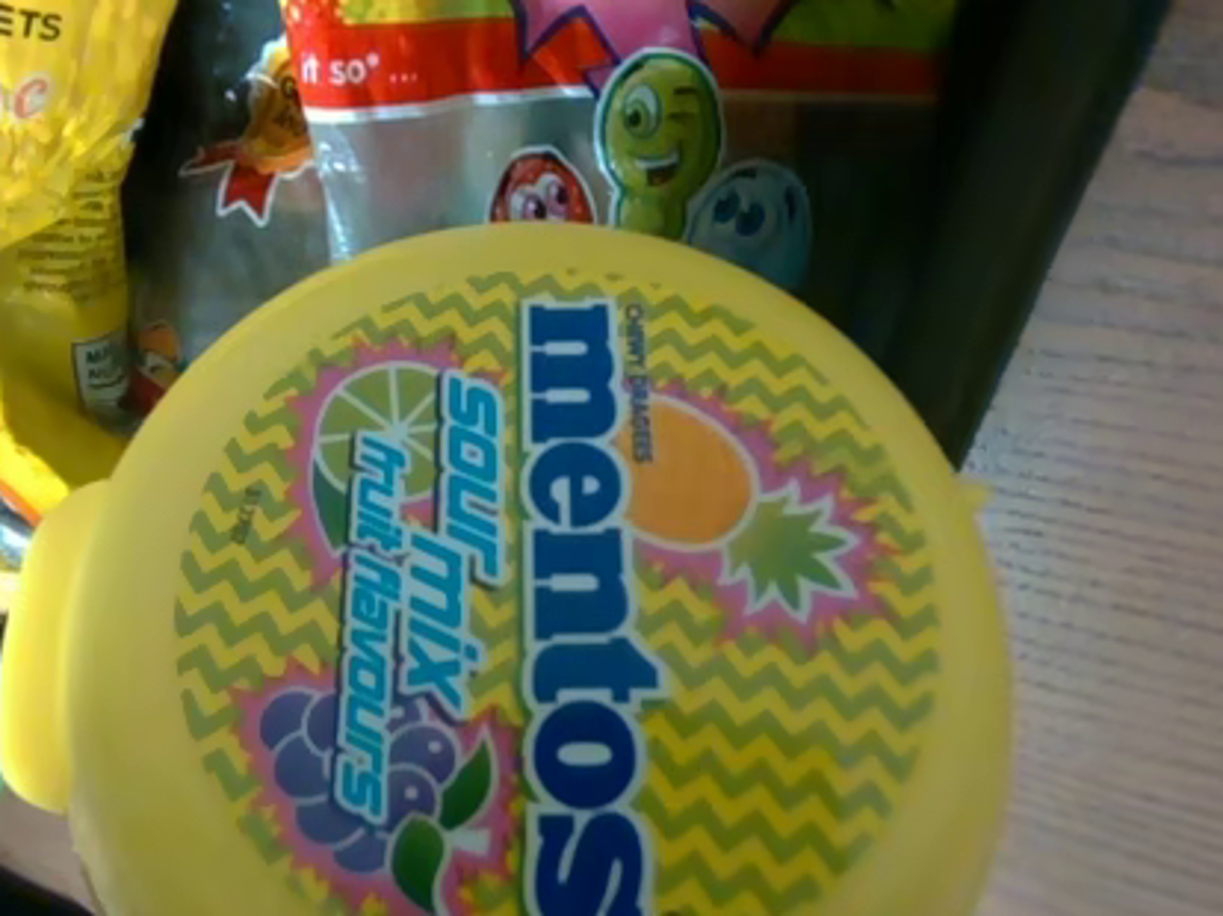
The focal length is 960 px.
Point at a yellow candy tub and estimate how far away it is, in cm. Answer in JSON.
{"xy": [524, 651], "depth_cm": 6.4}
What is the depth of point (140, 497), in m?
0.069
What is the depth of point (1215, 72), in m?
0.116
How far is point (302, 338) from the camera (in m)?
0.075
